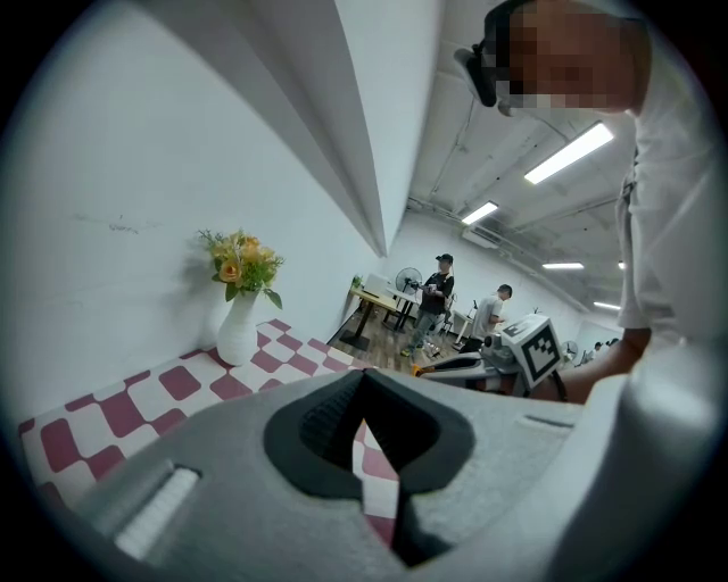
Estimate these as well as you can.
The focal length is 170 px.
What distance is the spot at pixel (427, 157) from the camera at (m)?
2.33
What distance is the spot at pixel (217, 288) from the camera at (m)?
0.34
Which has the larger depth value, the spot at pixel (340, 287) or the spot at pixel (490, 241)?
spot at pixel (490, 241)
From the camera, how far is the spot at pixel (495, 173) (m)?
2.09
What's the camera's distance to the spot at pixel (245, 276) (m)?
0.29
